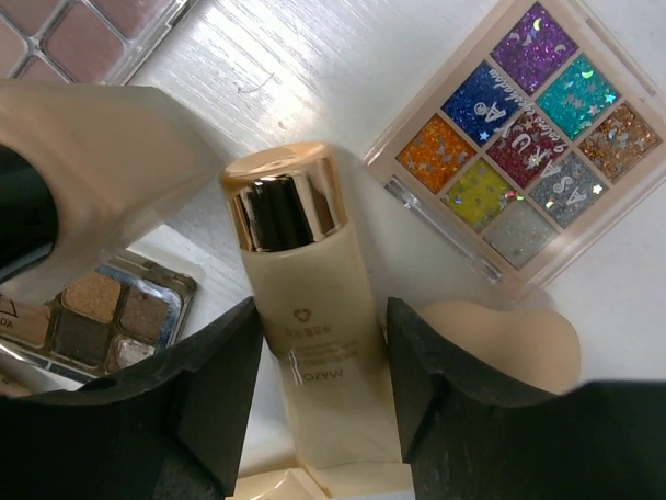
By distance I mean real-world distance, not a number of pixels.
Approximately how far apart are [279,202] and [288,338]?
0.04m

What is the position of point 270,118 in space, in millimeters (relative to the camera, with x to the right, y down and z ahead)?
(-19, -40, 131)

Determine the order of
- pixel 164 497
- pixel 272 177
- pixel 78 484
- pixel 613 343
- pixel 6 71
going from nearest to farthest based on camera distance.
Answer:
pixel 78 484 < pixel 164 497 < pixel 272 177 < pixel 6 71 < pixel 613 343

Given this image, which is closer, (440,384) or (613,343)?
(440,384)

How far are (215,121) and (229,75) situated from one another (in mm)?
14

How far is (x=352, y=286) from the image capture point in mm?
123

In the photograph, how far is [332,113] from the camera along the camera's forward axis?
0.425ft

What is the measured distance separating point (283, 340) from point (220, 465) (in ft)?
0.13

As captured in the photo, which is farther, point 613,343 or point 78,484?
point 613,343

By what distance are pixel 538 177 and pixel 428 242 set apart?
39 millimetres

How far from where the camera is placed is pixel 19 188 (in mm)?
67

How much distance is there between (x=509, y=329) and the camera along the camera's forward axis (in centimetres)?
12.5

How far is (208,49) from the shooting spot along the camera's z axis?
0.411 feet

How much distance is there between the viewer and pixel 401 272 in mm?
146

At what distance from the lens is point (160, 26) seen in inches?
4.82

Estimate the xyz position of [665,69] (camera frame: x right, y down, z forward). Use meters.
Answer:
(0.096, -0.052, 0.121)

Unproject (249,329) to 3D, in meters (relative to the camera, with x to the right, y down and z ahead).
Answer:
(-0.024, 0.023, 0.124)

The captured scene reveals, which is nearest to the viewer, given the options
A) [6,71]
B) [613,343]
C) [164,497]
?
[164,497]

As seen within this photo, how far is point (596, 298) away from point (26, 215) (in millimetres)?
162

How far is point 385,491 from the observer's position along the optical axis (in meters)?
0.16

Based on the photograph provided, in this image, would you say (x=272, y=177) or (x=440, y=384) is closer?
(x=440, y=384)

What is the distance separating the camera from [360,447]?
0.491ft

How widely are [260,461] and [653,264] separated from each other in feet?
0.54
